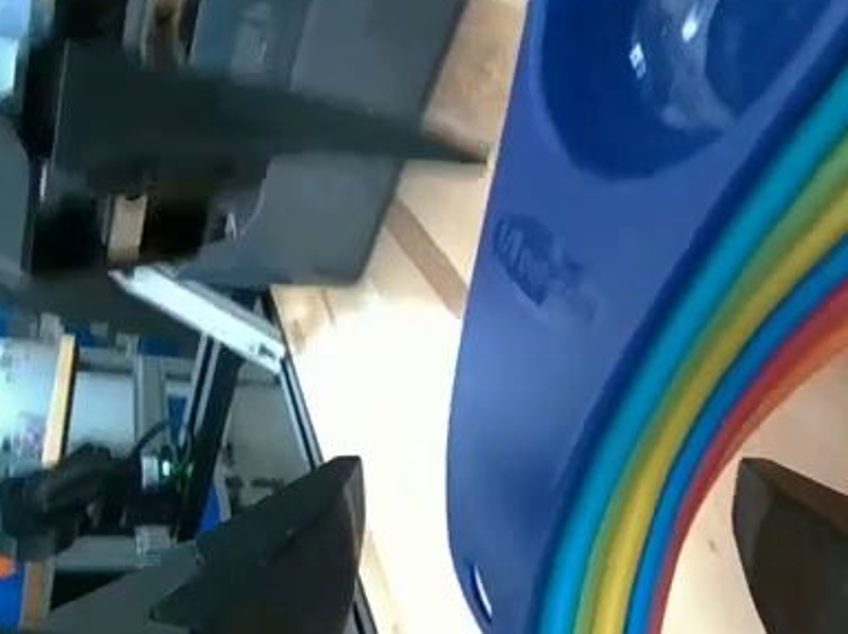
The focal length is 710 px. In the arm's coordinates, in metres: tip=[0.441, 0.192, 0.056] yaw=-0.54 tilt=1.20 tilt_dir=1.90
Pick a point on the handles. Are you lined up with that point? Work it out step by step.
Handles: pixel (655, 452)
Spot straight below the gripper: (558, 489)
Error right in the image: about 0.029 m
Error up in the image: about 0.001 m
Image right, in the arm's axes = (cos(yaw), sin(yaw)) = (cos(-0.54), sin(-0.54)) = (0.858, -0.514)
Image up, in the arm's axes = (-sin(yaw), cos(yaw)) = (0.514, 0.858)
Move = error right * image right + error up * image up = 0.029 * (0.858, -0.514) + 0.001 * (0.514, 0.858) = (0.025, -0.014) m
Goal = tip + move = (0.441, 0.192) + (0.025, -0.014) = (0.466, 0.178) m
Length of the move = sqrt(0.025^2 + (-0.014)^2) = 0.029 m
Lined up (within 0.02 m)? 0.029 >= 0.02, so no
